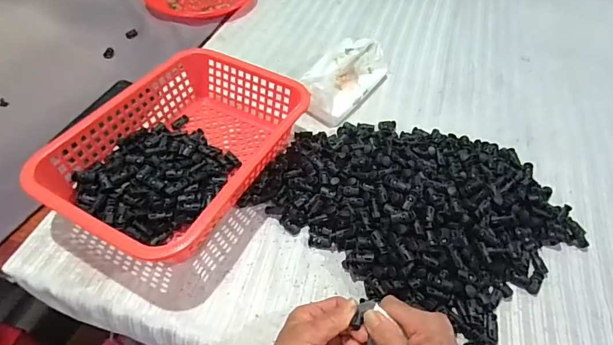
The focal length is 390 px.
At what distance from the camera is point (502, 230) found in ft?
1.50

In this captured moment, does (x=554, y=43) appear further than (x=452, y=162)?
Yes

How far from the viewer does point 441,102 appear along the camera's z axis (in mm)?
623

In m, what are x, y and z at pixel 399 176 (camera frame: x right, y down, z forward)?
(0.113, 0.004, 0.469)

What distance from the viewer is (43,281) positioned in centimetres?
43.2

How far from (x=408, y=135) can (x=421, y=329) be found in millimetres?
301

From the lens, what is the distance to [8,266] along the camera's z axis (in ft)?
1.44

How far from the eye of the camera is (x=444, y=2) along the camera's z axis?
2.723 ft

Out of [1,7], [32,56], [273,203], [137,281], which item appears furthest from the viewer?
[1,7]

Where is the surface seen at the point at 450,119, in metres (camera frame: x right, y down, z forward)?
(0.225, -0.083, 0.597)

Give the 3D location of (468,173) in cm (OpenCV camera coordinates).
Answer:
(20.4, 0.2, 48.3)

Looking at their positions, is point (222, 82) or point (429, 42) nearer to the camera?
point (222, 82)

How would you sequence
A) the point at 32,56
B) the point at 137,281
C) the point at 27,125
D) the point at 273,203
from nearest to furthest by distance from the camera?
the point at 137,281 → the point at 273,203 → the point at 27,125 → the point at 32,56

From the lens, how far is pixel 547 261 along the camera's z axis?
1.493 ft

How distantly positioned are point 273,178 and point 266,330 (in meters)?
0.18

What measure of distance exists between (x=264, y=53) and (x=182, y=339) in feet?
1.58

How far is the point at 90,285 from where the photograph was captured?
16.87 inches

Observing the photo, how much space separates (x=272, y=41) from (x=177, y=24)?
187 millimetres

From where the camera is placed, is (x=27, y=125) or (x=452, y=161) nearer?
(x=452, y=161)

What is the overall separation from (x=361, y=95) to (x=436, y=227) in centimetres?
26.1

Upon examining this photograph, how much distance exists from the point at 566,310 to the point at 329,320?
27.6 cm

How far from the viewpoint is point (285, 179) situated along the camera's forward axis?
502 millimetres

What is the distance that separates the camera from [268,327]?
407 mm
